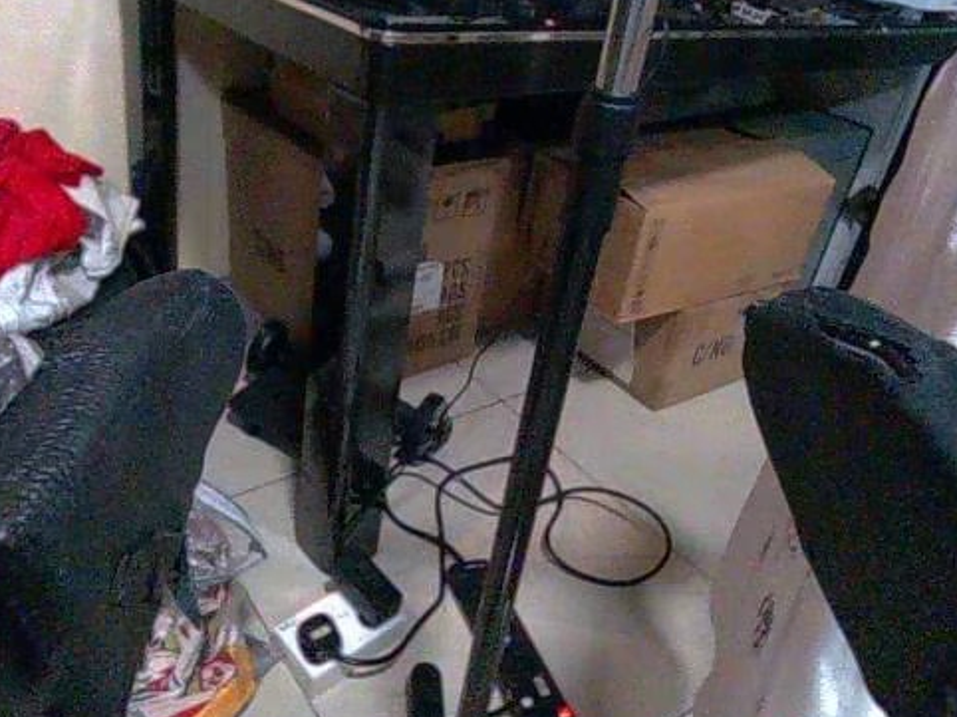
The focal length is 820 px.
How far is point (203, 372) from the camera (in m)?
0.088
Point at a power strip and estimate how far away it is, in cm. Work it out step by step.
Pixel: (358, 642)
Edge pixels: (321, 600), (355, 656)
Size in pixels = sqrt((355 - 321)^2 + (656 - 600)^2) = 66 px
Actual size: about 7.8 cm
Distance from the camera = focal length * actual size / size in pixels = 820 * 7.8 / 66 = 96.9 cm
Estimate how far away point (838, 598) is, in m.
0.083
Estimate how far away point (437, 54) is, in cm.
78.8
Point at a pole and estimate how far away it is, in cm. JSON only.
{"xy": [610, 112], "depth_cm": 42.1}
